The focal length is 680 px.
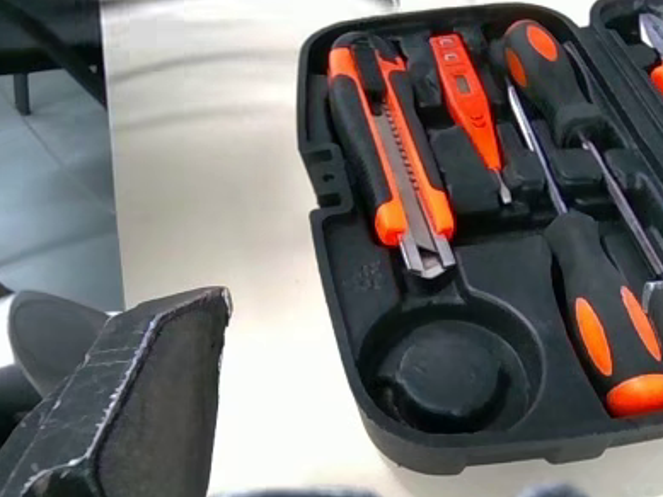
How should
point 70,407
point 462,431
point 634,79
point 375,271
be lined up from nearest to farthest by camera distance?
point 70,407
point 462,431
point 375,271
point 634,79

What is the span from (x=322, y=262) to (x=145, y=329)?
0.17 meters

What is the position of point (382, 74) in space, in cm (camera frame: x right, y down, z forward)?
(2.5, -8.3, 32.5)

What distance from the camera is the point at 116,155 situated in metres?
0.34

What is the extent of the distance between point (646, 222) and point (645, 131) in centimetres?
4.3

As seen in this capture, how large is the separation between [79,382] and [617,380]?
180 millimetres

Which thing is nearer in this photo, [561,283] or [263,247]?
[561,283]

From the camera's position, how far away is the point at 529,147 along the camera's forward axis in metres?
0.29

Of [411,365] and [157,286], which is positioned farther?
[157,286]

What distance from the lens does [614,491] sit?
195 mm

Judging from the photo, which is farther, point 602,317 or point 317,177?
point 317,177

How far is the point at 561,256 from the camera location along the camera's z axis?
0.24 m

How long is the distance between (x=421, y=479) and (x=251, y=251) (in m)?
0.12

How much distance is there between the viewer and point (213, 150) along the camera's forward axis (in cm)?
33.4

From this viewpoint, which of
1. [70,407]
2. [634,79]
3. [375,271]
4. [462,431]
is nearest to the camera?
[70,407]

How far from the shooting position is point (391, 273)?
24.4 centimetres

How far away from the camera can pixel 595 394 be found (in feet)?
0.66

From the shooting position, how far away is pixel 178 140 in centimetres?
34.2

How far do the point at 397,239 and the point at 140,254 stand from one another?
11.1 centimetres

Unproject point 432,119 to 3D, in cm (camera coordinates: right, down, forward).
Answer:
(4.8, -6.1, 31.9)

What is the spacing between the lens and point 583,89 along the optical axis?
308 millimetres

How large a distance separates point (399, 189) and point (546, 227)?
0.206ft

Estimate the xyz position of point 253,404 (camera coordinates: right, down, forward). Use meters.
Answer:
(-0.027, 0.054, 0.232)
